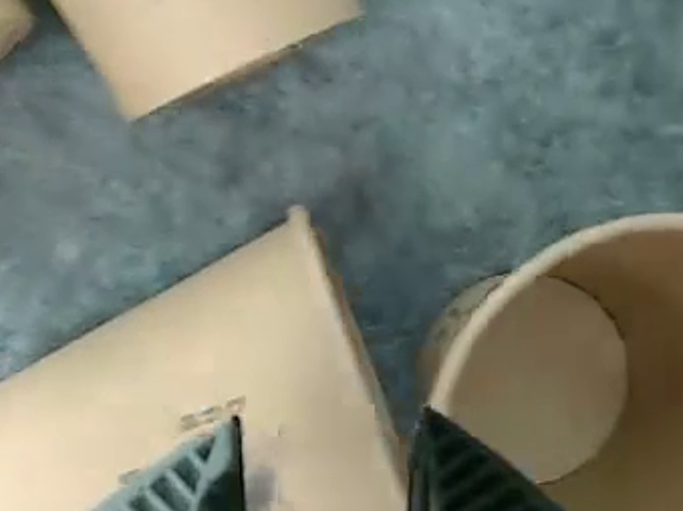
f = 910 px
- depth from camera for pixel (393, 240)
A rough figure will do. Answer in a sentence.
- The distance from the camera to pixel (393, 240) is 207 mm.
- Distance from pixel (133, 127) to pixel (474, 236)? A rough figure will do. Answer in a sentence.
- Between pixel (474, 236) and pixel (133, 127), the distance is 79 mm.
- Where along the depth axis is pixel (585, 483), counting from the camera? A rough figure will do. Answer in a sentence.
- Looking through the camera, pixel (585, 483) is about 204 mm away.
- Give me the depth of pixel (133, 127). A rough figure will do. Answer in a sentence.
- Looking through the camera, pixel (133, 127) is about 199 mm away.
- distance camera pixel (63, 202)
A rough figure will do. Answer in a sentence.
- In camera coordinates, pixel (63, 202) has a depth of 198 mm.
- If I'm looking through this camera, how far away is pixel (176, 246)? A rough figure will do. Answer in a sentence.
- The camera's distance to pixel (176, 246) comes out to 202 mm.
